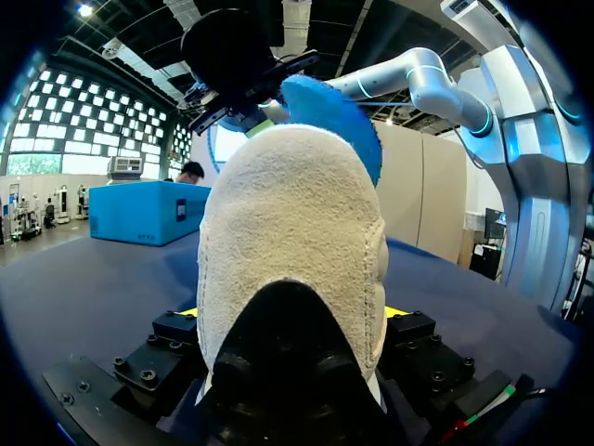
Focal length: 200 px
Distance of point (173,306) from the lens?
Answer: The distance from the camera to point (173,306) is 0.16 m.
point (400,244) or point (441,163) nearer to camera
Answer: Weighing point (400,244) against point (441,163) for camera distance, the nearer is point (400,244).
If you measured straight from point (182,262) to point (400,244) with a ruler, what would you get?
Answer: The segment joining point (182,262) and point (400,244) has a length of 0.53 m.
